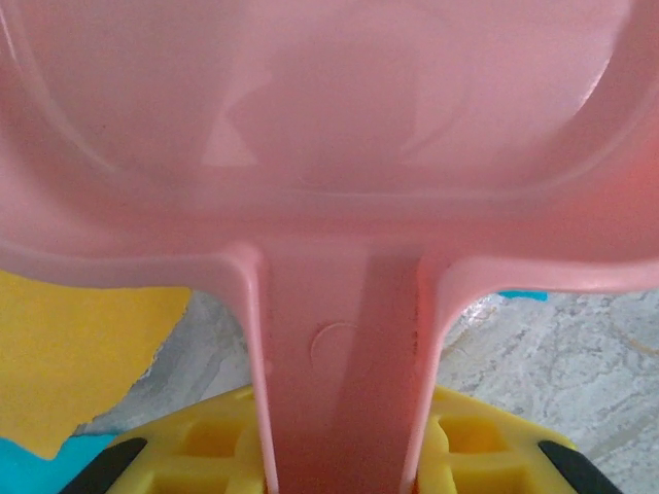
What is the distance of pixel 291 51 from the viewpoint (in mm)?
74

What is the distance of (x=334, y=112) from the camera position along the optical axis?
0.251 ft

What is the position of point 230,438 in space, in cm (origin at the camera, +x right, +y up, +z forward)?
(-1.8, -3.3, 6.8)

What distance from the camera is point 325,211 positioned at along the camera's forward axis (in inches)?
3.08

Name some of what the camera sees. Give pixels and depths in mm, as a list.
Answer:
- pink dustpan [330,124]: 77 mm

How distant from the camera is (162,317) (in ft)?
0.319

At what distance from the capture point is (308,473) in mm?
64

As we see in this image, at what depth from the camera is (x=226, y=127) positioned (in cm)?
7.8

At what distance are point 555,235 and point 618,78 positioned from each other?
0.114 feet

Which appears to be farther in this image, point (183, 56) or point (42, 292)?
point (42, 292)

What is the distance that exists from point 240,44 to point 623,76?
0.071 metres

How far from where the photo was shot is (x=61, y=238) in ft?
0.208

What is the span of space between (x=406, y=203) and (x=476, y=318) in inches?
1.46

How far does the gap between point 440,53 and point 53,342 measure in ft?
0.364

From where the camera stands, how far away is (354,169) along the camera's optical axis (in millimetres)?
79

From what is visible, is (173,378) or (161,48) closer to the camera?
(161,48)

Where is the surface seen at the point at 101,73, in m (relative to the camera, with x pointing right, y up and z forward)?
(-0.044, 0.033, 0.075)
